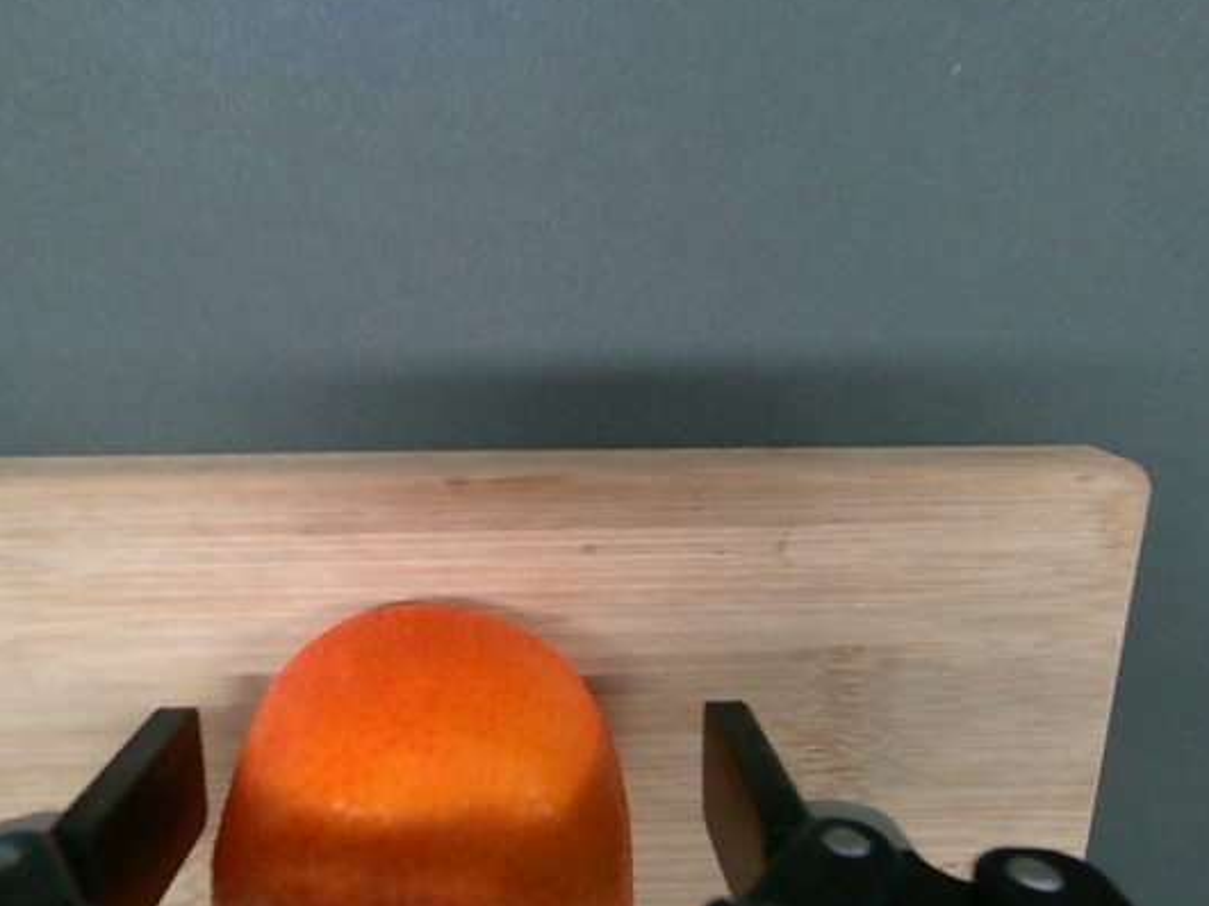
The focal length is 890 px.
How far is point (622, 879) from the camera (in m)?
0.136
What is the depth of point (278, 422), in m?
0.170
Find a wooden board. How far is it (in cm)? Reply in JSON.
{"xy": [911, 608], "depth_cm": 16.6}
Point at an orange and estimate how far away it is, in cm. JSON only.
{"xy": [426, 809], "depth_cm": 12.2}
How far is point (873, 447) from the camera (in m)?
0.174
